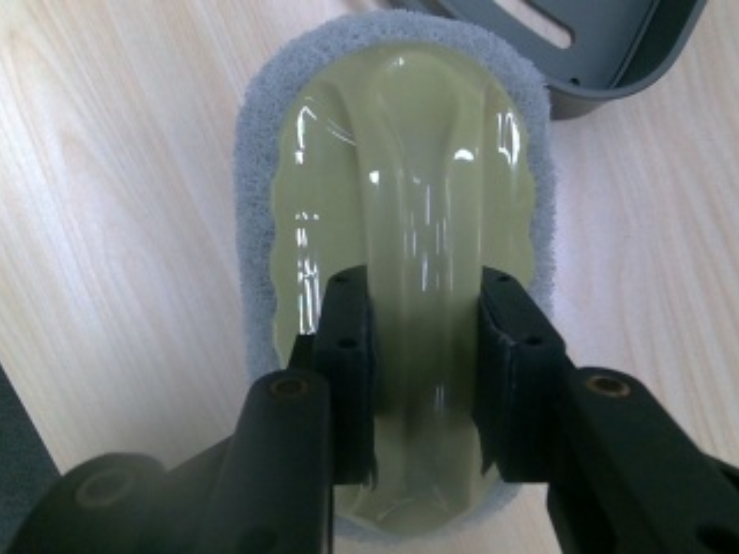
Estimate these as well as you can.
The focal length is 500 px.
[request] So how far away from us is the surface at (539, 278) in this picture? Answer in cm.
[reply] The surface at (539, 278) sits about 13.5 centimetres away.
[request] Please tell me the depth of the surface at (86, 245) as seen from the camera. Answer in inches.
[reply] I'd estimate 8.2 inches.
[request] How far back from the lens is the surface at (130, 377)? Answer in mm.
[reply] Roughly 217 millimetres.
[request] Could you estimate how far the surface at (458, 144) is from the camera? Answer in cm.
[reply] That's 9.0 centimetres.
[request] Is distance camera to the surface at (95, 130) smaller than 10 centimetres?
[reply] nope
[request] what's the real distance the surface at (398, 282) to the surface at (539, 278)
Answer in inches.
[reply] Somewhere around 2.4 inches.
